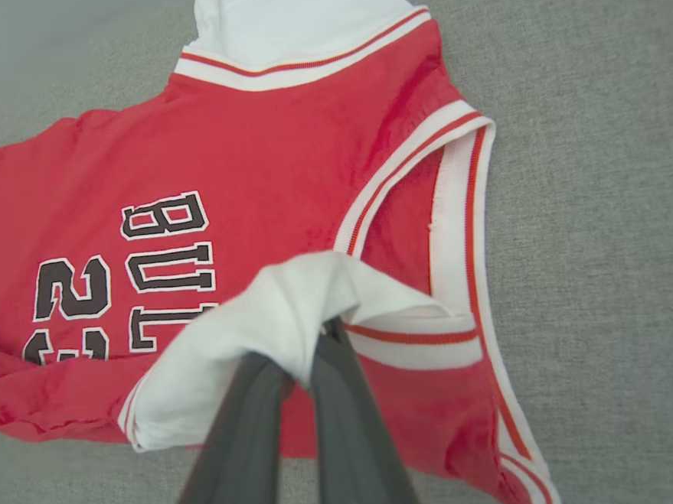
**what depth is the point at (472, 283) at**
Estimated at 17.1cm.

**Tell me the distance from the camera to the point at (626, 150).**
About 17.3cm from the camera.

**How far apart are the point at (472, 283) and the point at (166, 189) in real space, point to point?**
The distance is about 17.7cm.

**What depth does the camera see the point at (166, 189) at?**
Its depth is about 22.1cm.

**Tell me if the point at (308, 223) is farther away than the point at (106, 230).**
no

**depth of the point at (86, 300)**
Roughly 21.8cm from the viewpoint.

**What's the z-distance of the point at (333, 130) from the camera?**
It's 20.0cm away.

